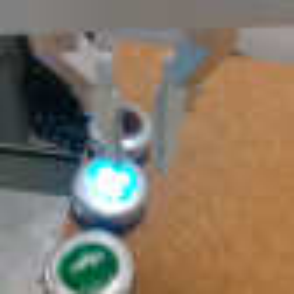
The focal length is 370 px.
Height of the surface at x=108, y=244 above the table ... 3.7 cm
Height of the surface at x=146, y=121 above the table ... 3.9 cm
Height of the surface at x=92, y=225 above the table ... 1.5 cm
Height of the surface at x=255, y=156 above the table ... 0.0 cm
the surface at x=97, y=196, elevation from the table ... 4.0 cm
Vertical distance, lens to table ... 30.4 cm
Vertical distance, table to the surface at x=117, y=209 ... 3.6 cm
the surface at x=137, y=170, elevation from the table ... 4.0 cm
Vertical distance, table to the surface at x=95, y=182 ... 4.3 cm
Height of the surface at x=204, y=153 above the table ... 0.0 cm
